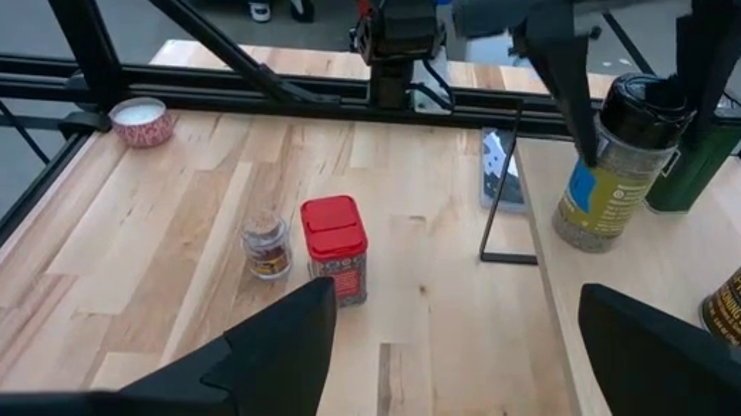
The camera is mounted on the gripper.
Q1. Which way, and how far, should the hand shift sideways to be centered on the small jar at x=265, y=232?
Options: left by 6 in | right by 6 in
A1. left by 6 in

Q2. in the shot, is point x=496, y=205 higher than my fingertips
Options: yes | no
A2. yes

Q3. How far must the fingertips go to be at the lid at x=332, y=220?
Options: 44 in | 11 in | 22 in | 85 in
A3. 11 in

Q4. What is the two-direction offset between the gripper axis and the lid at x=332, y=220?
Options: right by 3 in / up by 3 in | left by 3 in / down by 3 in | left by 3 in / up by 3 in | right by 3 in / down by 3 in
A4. left by 3 in / down by 3 in

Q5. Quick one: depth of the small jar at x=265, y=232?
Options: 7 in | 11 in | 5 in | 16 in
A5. 16 in

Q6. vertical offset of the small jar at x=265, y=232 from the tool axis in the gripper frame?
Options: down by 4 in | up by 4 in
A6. down by 4 in

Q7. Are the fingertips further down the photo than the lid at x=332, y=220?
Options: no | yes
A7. yes

